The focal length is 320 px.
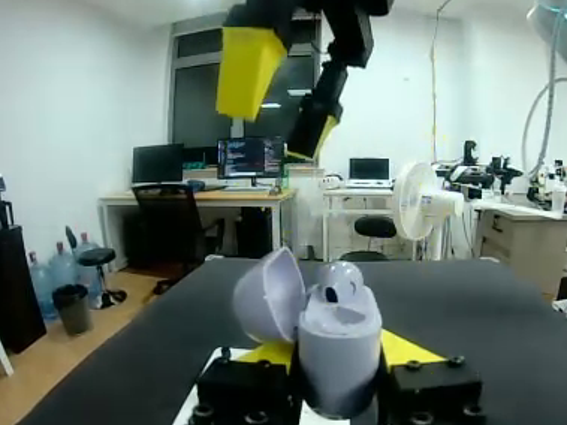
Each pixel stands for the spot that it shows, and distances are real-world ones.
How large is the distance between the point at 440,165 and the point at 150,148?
8.124 feet

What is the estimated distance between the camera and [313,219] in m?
2.79

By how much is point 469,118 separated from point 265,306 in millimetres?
3015

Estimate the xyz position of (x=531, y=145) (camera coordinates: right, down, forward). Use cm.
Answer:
(229.8, -64.8, 223.6)

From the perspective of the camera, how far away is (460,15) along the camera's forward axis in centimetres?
226.7

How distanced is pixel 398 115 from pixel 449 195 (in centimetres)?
179.3

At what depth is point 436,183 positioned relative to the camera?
124.0cm

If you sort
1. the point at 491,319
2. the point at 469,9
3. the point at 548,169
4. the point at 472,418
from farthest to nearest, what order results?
the point at 469,9 > the point at 548,169 > the point at 491,319 > the point at 472,418

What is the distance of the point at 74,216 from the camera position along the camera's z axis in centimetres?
220.3

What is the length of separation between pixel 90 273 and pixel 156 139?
1722mm

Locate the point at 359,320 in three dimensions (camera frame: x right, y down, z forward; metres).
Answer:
(0.022, 0.033, 0.089)

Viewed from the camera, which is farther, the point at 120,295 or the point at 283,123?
the point at 283,123

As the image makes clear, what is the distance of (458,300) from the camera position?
44.7 centimetres

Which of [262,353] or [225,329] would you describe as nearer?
[262,353]

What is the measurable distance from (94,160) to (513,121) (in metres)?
3.85

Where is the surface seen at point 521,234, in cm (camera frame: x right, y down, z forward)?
(111.5, 10.5, 118.0)

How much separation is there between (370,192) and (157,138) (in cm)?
239.3

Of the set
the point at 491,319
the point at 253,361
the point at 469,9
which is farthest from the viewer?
the point at 469,9

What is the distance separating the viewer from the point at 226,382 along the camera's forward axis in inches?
2.95

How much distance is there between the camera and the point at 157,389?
284 millimetres

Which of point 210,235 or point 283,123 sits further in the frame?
point 283,123

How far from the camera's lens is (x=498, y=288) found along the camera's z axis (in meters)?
0.47

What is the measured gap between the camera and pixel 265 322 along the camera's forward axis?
0.324 feet
